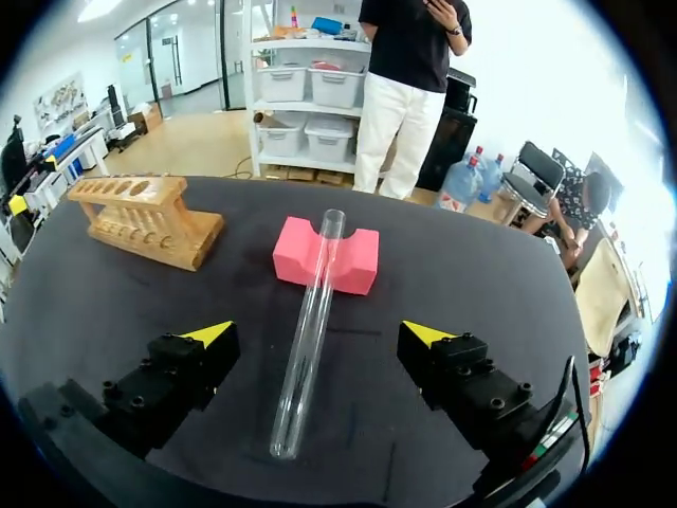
What's the depth of the pink block at column 353, row 257 in this frame in cm? Number only.

16.8

What's the depth to the spot at pixel column 400, row 78 in cm? Number only.

68.4

What's the depth of the spot at pixel column 471, row 88 in this frame in cm? Number only.

115.1

How far away does the spot at pixel column 184, row 147 sit from the point where this was shot in cm? Number only.

195.7

How much farther away does the spot at pixel column 460, row 139 sit than the spot at pixel column 240, row 179 in cm? Number only.

95.0

By what amount is the spot at pixel column 293, row 277 deeper than the spot at pixel column 224, row 389 in cm? Number only.

5.8

Roughly how far is the pink block at column 353, row 257 from the spot at pixel column 400, row 78 in the actual scene in cm? Number only.

91.0

